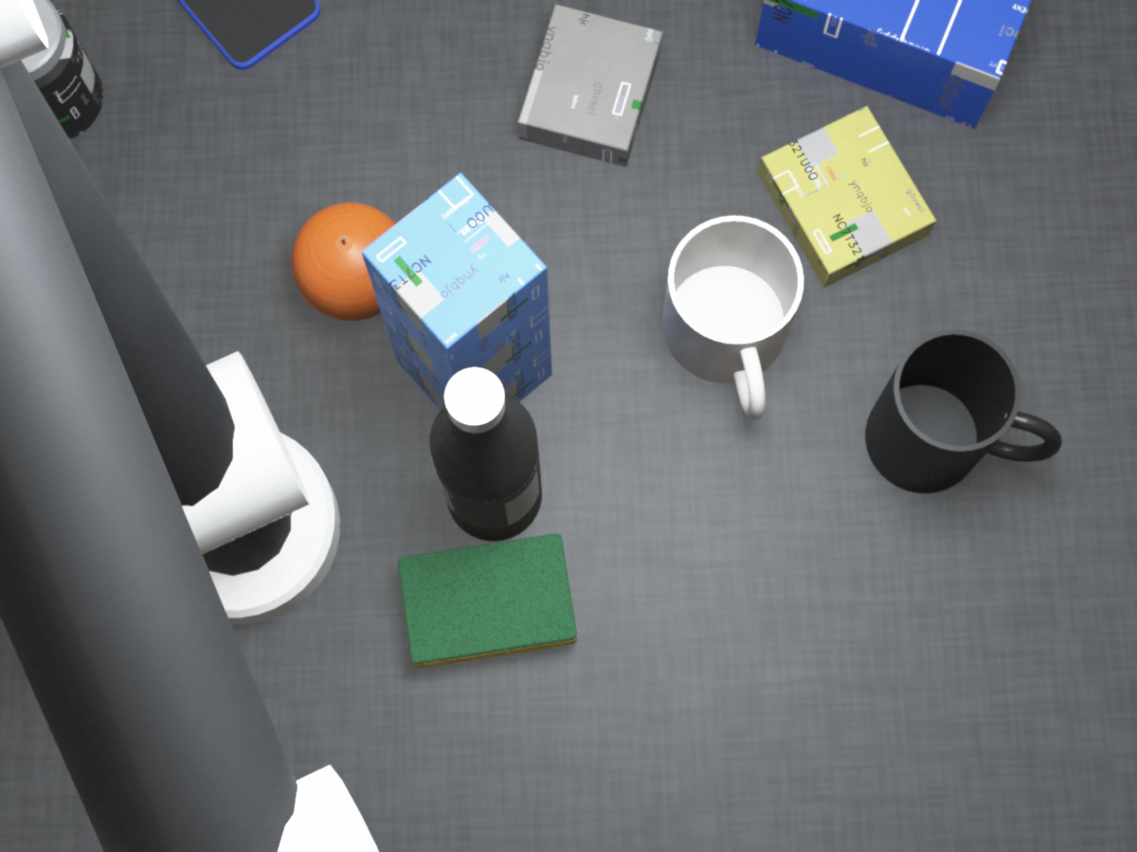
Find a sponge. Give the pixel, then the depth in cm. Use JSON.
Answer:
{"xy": [487, 600], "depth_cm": 112.8}

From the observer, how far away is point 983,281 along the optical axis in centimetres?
120.6

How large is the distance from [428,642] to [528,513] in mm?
98

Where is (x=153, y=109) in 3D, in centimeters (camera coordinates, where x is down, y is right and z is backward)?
(-21.0, -27.5, -123.9)

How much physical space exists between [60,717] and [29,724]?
543 mm

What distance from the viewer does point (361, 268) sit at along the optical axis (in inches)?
44.96

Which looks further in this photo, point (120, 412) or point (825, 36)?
point (825, 36)

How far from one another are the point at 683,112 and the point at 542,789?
0.45 meters

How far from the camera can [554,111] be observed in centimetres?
120.6

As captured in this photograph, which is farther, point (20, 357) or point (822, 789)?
point (822, 789)

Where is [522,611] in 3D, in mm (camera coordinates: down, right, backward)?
(111, -28, -1126)

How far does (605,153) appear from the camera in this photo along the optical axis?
1214mm

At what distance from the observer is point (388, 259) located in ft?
3.26

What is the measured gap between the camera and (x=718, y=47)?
124.8cm

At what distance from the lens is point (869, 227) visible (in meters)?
1.19

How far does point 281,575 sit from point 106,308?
37.3 cm

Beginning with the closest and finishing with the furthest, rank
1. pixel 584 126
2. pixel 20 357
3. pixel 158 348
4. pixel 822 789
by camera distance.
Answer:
pixel 20 357, pixel 158 348, pixel 822 789, pixel 584 126

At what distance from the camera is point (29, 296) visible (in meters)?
0.60

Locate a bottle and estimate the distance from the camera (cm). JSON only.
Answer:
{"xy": [486, 457], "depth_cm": 100.2}
